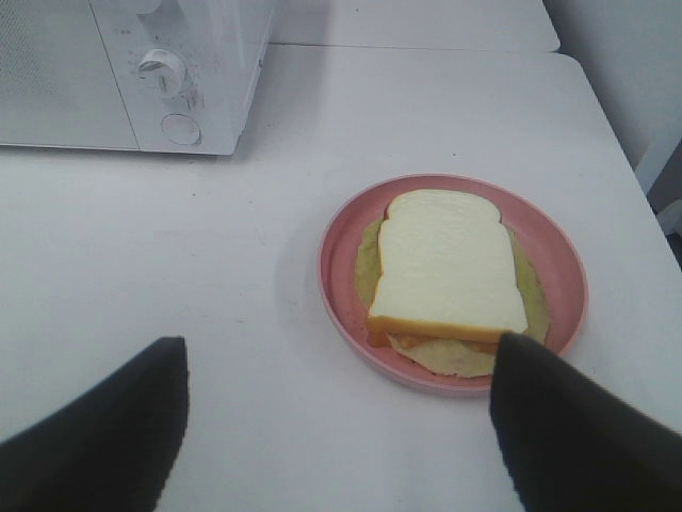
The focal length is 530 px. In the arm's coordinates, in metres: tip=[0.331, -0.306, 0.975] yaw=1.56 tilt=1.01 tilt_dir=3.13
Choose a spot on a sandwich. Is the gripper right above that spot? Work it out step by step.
Sandwich: at (448, 268)
Where the gripper would land: below the image
Gap right in the image ≈ 0.086 m
Gap up in the image ≈ 0.168 m
Image right, in the arm's axes = (cos(yaw), sin(yaw)) = (cos(1.56), sin(1.56)) = (0.011, 1.000)
Image up, in the arm's axes = (-sin(yaw), cos(yaw)) = (-1.000, 0.011)
Move = gap right * image right + gap up * image up = 0.086 * (0.011, 1.000) + 0.168 * (-1.000, 0.011) = (-0.167, 0.088) m
New position = tip + move = (0.331, -0.306) + (-0.167, 0.088) = (0.164, -0.218) m
Length of the move = sqrt((-0.167)^2 + 0.088^2) = 0.189 m
Lined up (within 0.02 m)? 0.189 >= 0.02, so no
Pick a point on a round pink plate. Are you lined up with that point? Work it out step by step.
Round pink plate: at (343, 289)
Where the gripper would land: below the image
Gap right in the image ≈ 0.011 m
Gap up in the image ≈ 0.175 m
Image right, in the arm's axes = (cos(yaw), sin(yaw)) = (cos(1.56), sin(1.56)) = (0.011, 1.000)
Image up, in the arm's axes = (-sin(yaw), cos(yaw)) = (-1.000, 0.011)
Move = gap right * image right + gap up * image up = 0.011 * (0.011, 1.000) + 0.175 * (-1.000, 0.011) = (-0.175, 0.013) m
New position = tip + move = (0.331, -0.306) + (-0.175, 0.013) = (0.156, -0.293) m
Length of the move = sqrt((-0.175)^2 + 0.013^2) = 0.175 m
Lined up (within 0.02 m)? 0.175 >= 0.02, so no
